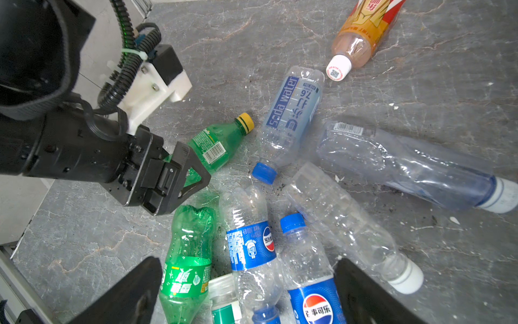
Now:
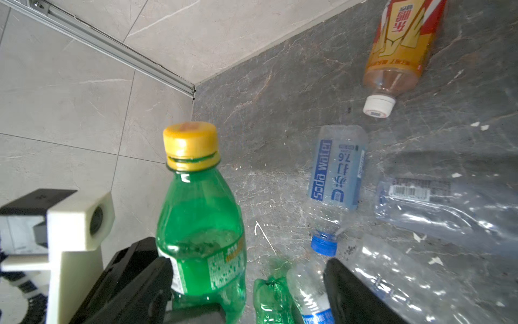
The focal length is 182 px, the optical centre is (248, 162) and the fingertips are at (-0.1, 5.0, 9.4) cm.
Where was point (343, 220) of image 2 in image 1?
[289, 150]
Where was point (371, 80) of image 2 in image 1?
[341, 41]
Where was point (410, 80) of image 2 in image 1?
[365, 54]
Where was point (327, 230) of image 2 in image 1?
[273, 157]
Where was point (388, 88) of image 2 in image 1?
[350, 53]
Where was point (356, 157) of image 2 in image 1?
[314, 98]
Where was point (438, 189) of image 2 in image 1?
[368, 129]
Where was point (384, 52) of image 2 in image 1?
[357, 21]
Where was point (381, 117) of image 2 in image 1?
[336, 80]
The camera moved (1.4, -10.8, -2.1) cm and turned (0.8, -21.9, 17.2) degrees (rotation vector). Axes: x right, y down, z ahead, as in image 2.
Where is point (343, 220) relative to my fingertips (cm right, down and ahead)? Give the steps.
Match in image 1: (289, 150)
Lens distortion: small
Corrected for the turn = (289, 150) rotated by (-0.8, 21.9, -17.2) degrees = (366, 125)
Disparity in y = 125 - 220 = -95 px
Pixels from centre = 125 - 162 = -37 px
Depth = (focal length * move down - pixels from centre * move ahead) / disparity = (182 * (-10.8) - (-37) * (-2.1)) / (-95) = (-1965.6 - 77.7) / (-95) = -2043.3 / (-95) = 21.5 cm
Right of the camera: about 11.3 cm
Down from the camera: about 6.5 cm
Offset = (right, down, depth) - fingertips = (11.3, 6.5, 21.5) - (-0.1, 5.0, 9.4) = (11.4, 1.5, 12.1) cm
Between the fingers? no
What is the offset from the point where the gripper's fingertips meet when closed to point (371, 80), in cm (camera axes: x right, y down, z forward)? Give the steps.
Match in image 1: (341, 41)
Lens distortion: small
Corrected for the turn = (341, 41) rotated by (-0.8, 21.9, -17.2) degrees = (394, -29)
Disparity in y = -29 - 80 = -109 px
Pixels from centre = -29 - 162 = -191 px
Depth = (focal length * move down - pixels from centre * move ahead) / disparity = (182 * (-10.8) - (-191) * (-2.1)) / (-109) = (-1965.6 - 401.1) / (-109) = -2366.7 / (-109) = 21.7 cm
Right of the camera: about 14.9 cm
Down from the camera: about -9.1 cm
Offset = (right, down, depth) - fingertips = (14.9, -9.1, 21.7) - (-0.1, 5.0, 9.4) = (15.0, -14.1, 12.3) cm
Between the fingers? no
